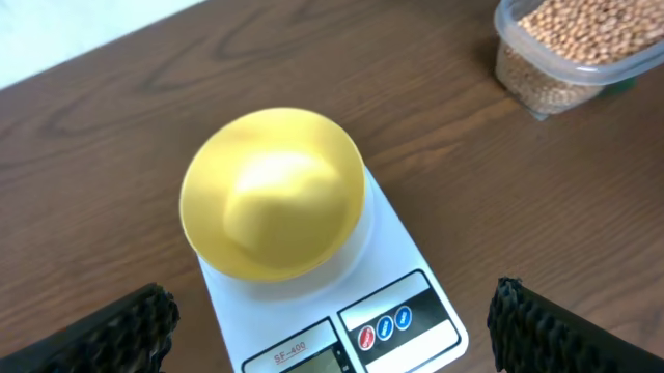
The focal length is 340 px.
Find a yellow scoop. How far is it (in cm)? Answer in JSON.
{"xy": [273, 195], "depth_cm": 25.3}
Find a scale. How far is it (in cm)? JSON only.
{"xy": [360, 316], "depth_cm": 23.2}
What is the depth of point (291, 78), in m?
0.36
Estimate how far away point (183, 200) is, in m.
0.21
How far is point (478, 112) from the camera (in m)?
0.32
